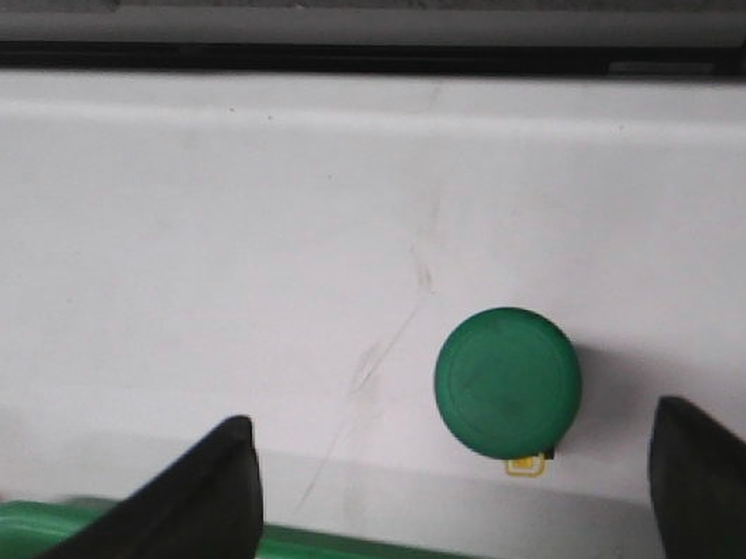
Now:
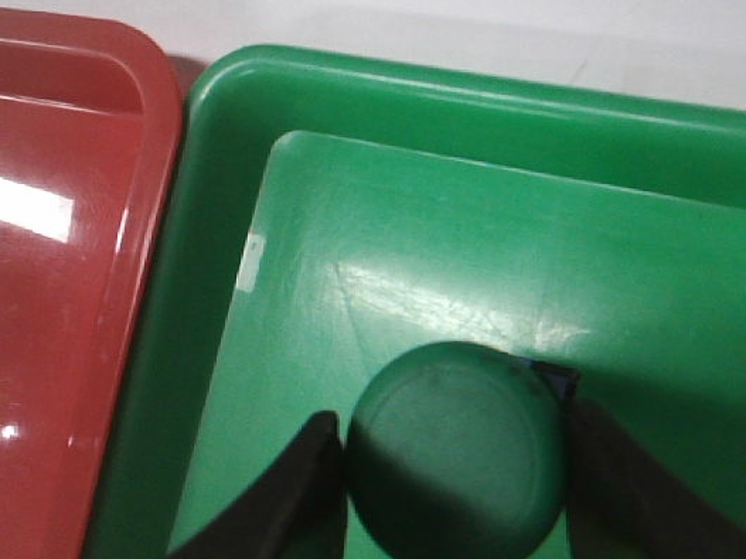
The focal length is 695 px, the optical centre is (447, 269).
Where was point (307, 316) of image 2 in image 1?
out of view
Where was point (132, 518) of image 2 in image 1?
out of view
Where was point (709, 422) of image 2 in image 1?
out of view
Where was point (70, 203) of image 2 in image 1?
out of view
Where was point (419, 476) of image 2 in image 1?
out of view
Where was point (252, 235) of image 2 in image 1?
out of view
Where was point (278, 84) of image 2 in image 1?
[32, 535]
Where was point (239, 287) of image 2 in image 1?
out of view
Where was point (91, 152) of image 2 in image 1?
out of view
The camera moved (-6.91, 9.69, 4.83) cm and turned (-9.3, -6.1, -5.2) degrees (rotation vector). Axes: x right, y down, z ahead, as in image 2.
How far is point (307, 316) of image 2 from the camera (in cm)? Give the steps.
Same point in image 1: out of view, so can't triangulate
Depth by eye ≈ 23.3 cm
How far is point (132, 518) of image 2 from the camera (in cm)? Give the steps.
Same point in image 1: out of view, so can't triangulate
Depth by eye ≈ 22.1 cm
